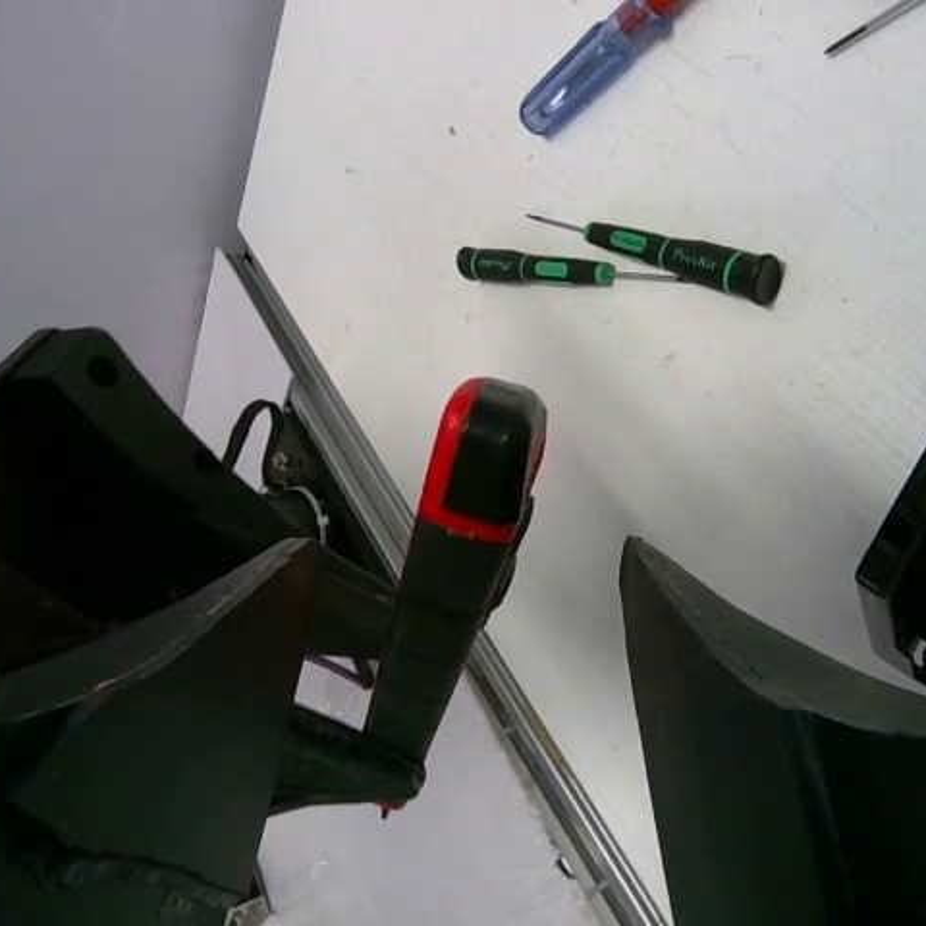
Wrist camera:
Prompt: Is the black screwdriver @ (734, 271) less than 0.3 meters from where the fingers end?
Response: yes

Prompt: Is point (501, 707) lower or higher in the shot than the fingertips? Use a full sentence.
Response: Point (501, 707) is lower in the shot.

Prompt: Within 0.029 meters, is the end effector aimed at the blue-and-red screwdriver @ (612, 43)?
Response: no

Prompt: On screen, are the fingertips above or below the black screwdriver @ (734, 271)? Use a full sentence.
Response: In the picture, the fingertips are below the black screwdriver @ (734, 271).

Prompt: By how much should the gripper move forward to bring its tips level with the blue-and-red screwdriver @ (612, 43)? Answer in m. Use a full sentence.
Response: The blue-and-red screwdriver @ (612, 43) lies ahead of the gripper tips, along the gripper axis, by 0.256 meters.

